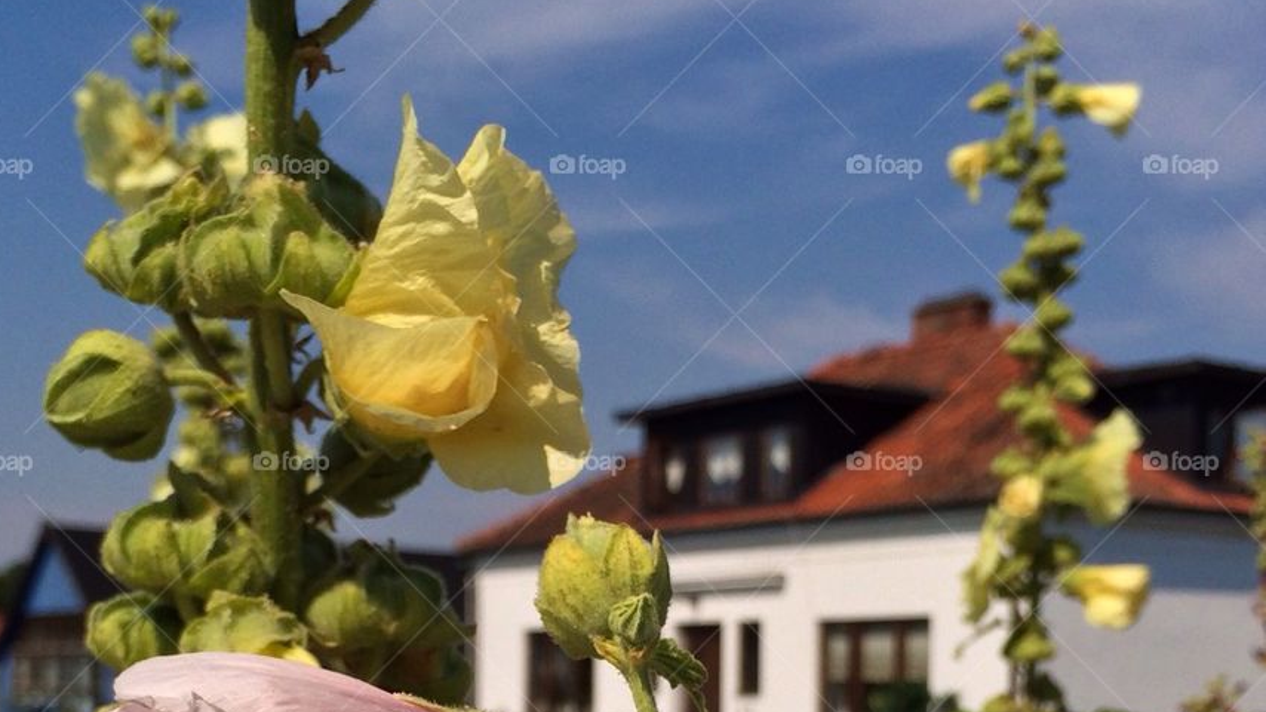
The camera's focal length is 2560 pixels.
### distance from camera to the yellow hollyhock flower located at (464, 319) (millimetres)?
431 mm.

### Give me the range from the camera to the hollyhock flower stem located at (274, 325). (in millimetres)
469 mm.

### is the point at (273, 54) further away than 1000 mm from cam
Answer yes or no.
No.

